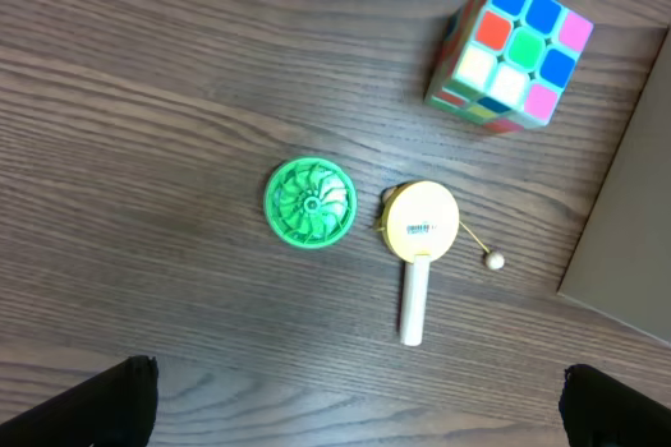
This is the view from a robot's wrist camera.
Operator: If a waterline drawn on the image rose steadily from its bottom edge, which of the colour cube at (515, 42) or the green disc at (311, 198) would it reach last?
1) the colour cube
2) the green disc
Robot: 1
Operator: To pass between the yellow disc at (421, 212) and the green disc at (311, 198) without going around either, which side of the green disc at (311, 198) should the fingers skim past, left or right?
1) left
2) right
Robot: 2
Operator: Would it be a mistake to describe the green disc at (311, 198) as being to the right of the yellow disc at (421, 212) in this photo?
1) yes
2) no
Robot: 1
Operator: To crop the green disc at (311, 198) out of the photo while keeping the colour cube at (515, 42), which edge should you trim from: top or bottom?
1) bottom
2) top
Robot: 1
